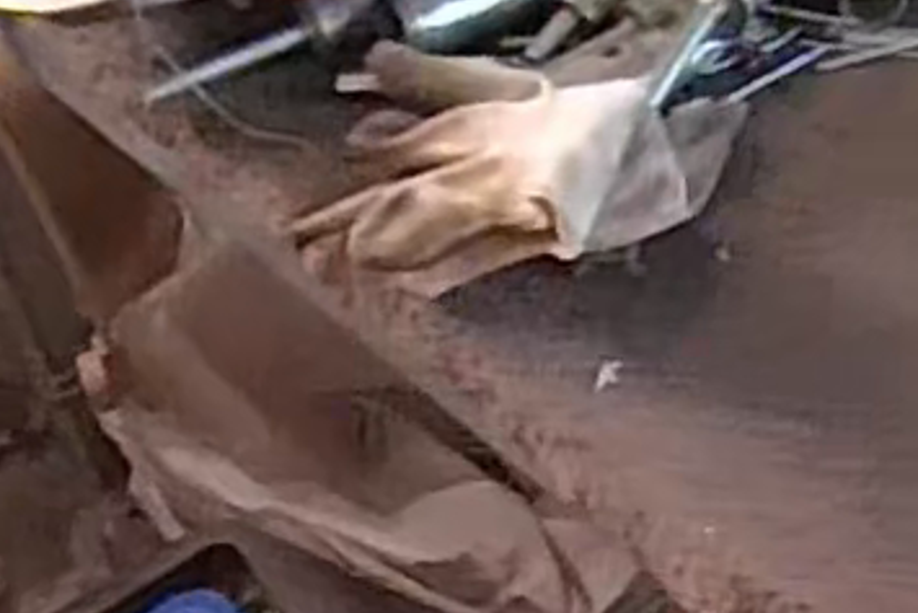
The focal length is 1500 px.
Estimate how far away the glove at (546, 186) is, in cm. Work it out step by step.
Opposite edges: (349, 135), (720, 181)
Physical size ≈ 10.5 cm
Size in pixels = √((720 - 349)² + (181 - 135)²) = 374 px
Depth = focal length × physical size / size in pixels = 1500 × 10.5 / 374 = 42.1 cm
